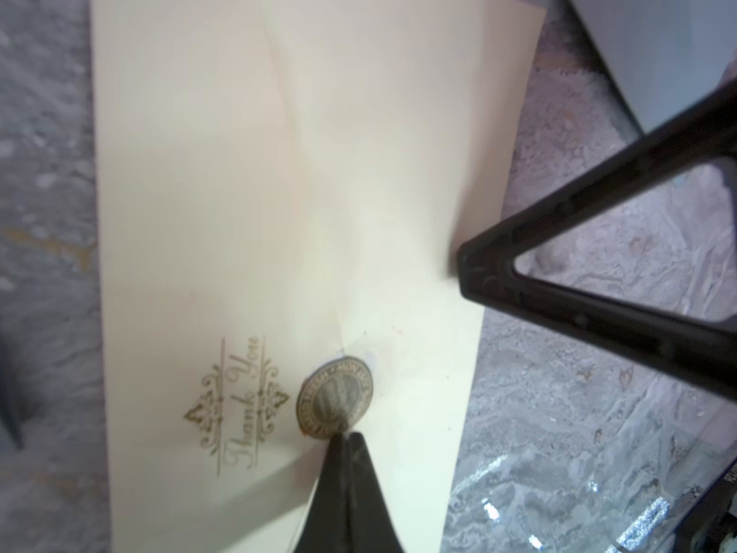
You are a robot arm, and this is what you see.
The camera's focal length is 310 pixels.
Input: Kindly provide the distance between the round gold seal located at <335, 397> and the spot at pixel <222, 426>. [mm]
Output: Around 32 millimeters
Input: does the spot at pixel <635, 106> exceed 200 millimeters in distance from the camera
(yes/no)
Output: No
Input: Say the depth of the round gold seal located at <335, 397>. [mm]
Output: Around 93 millimeters
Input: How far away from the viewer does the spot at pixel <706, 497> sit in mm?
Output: Around 311 millimeters
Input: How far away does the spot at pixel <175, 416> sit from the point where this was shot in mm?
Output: Around 73 millimeters
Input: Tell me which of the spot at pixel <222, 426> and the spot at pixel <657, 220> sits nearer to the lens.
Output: The spot at pixel <222, 426>
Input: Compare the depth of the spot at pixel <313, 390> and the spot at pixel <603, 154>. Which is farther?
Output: The spot at pixel <603, 154>
